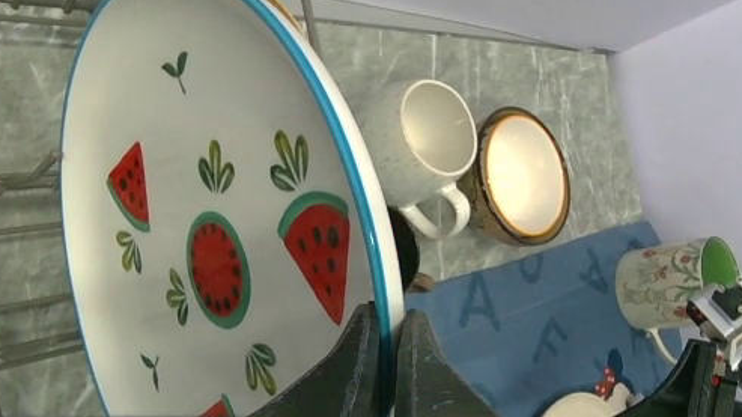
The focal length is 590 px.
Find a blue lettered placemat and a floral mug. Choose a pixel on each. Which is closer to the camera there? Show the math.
Blue lettered placemat: pixel (532, 330), depth ≈ 60.6 cm
Floral mug: pixel (658, 279), depth ≈ 68.3 cm
Depths: 60.6 < 68.3
Closer: blue lettered placemat
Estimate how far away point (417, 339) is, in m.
0.118
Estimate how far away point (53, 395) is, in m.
0.337
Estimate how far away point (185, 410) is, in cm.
22.3
